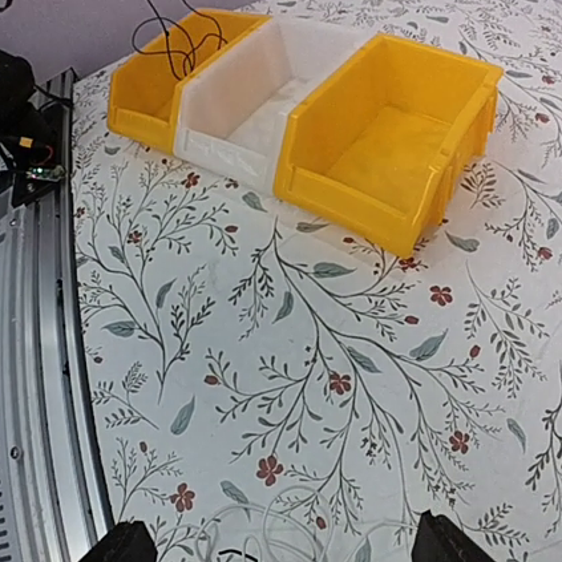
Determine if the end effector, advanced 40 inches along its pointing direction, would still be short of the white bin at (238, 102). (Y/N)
N.
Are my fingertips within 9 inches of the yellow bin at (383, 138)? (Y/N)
N.
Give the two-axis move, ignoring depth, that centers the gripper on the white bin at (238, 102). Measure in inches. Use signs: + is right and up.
-1.4, +3.8
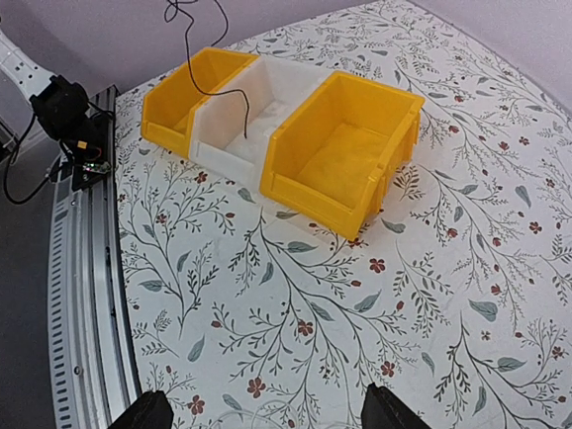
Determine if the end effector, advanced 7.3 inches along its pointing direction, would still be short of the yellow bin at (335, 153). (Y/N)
Y.
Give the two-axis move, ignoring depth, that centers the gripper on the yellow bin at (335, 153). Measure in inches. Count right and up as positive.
+3.8, +0.2
